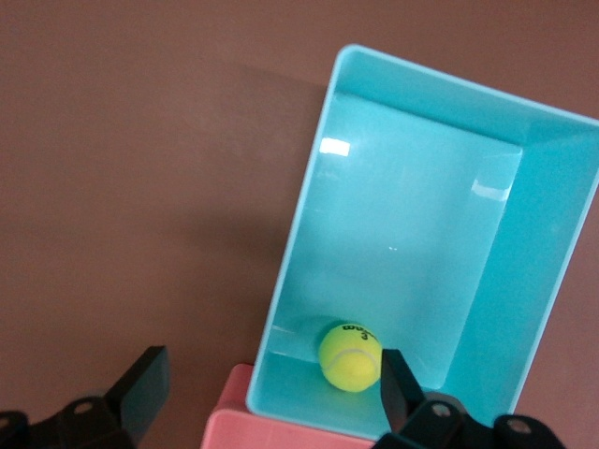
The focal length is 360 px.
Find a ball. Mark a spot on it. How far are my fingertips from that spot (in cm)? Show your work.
Where the fingertips would meet: pixel (278, 357), depth: about 16.4 cm
Ball: pixel (348, 357), depth: about 36.7 cm
Ahead = object depth - fingertip depth = 36.7 - 16.4 = 20.3 cm
Right of the fingertips: about 5.8 cm
Down from the fingertips: about 7.4 cm
Total distance = sqrt(ahead^2 + right^2 + down^2) = sqrt(20.3^2 + 5.8^2 + 7.4^2) = 22.4 cm
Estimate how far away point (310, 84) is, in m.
0.375
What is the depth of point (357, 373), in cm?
36.7
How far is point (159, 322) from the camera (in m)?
0.400
